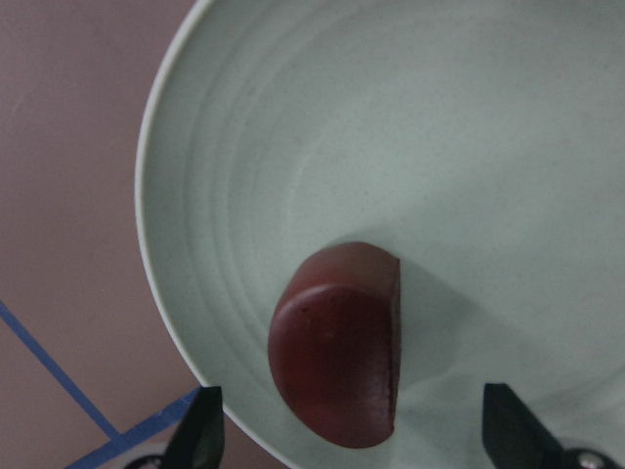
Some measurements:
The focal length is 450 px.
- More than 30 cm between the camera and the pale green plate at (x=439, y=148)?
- No.
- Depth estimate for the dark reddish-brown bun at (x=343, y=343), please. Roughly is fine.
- The camera is 13 cm from the dark reddish-brown bun at (x=343, y=343).
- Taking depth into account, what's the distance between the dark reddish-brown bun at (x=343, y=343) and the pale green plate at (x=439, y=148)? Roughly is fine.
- It's about 7 cm.
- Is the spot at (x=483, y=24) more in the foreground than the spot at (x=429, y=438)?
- Yes.
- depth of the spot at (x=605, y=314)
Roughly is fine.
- Its depth is about 14 cm.
